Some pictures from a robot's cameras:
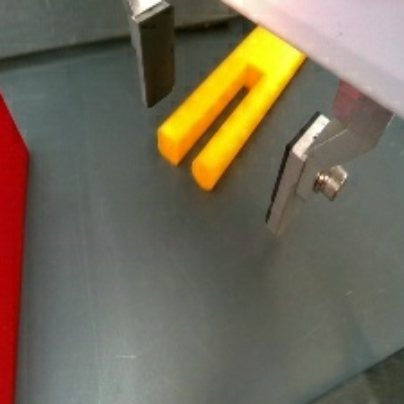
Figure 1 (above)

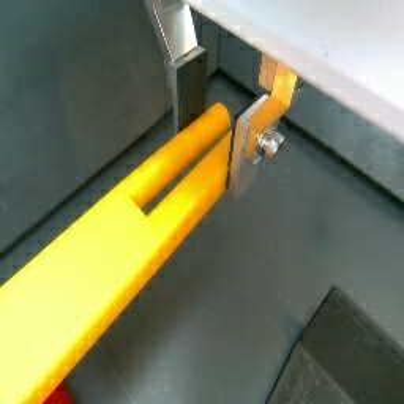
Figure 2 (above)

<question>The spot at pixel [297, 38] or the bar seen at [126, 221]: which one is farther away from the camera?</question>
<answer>bar seen at [126, 221]</answer>
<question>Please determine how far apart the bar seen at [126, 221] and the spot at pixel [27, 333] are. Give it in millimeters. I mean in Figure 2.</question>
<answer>49</answer>
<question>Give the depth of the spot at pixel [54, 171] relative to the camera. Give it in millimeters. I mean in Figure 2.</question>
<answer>222</answer>
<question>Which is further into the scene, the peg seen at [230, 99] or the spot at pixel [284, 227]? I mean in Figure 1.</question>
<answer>peg seen at [230, 99]</answer>
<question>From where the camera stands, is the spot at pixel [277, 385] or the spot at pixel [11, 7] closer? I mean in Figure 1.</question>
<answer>spot at pixel [277, 385]</answer>
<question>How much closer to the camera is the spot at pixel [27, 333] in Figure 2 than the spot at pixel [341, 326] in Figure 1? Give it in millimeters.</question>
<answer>39</answer>
